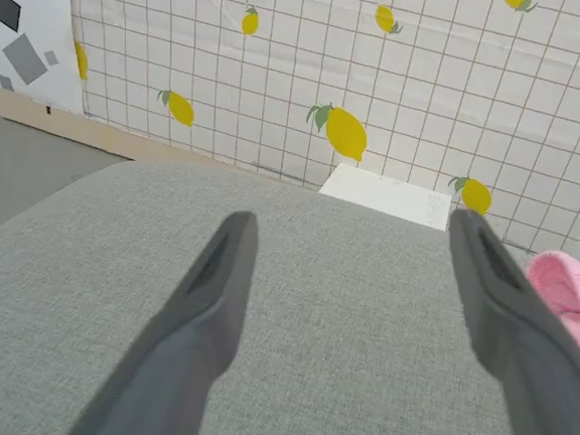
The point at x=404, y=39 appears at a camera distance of 30.6 inches.
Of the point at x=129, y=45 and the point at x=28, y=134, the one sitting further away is the point at x=28, y=134.
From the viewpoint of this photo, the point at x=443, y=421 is 9.0 inches away.
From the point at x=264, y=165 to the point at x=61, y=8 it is 19.6 inches.
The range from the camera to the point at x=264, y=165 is 39.0 inches.
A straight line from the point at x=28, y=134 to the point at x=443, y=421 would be 46.4 inches long.
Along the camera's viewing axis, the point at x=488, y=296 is 3.3 inches out.
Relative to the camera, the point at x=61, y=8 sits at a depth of 38.3 inches.
